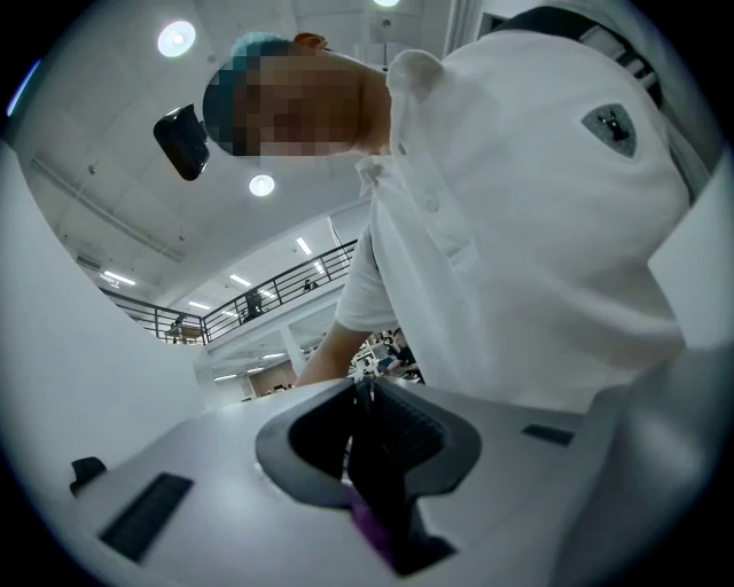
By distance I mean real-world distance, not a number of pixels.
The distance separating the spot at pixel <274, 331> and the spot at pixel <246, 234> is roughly 285 cm.
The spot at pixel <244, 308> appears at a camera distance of 400 cm.
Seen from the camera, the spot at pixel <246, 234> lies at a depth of 414 cm.
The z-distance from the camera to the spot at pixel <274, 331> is 364 cm.
